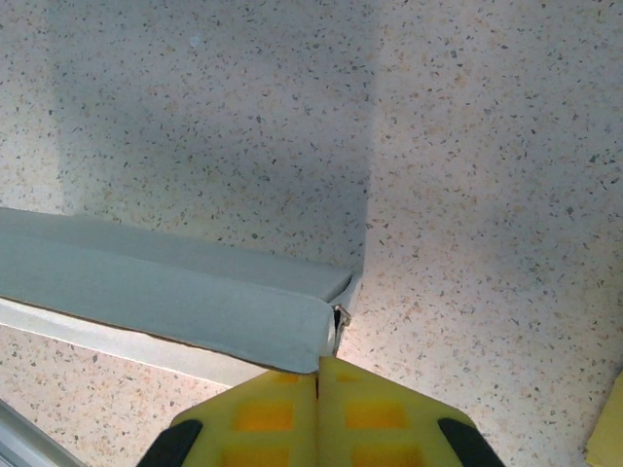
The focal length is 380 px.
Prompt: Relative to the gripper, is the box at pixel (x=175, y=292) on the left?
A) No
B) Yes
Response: B) Yes

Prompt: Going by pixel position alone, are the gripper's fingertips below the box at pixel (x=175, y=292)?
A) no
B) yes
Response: B) yes

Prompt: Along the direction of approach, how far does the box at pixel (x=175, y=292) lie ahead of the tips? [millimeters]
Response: 13mm

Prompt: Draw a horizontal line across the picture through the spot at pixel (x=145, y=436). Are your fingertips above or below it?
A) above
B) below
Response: A) above

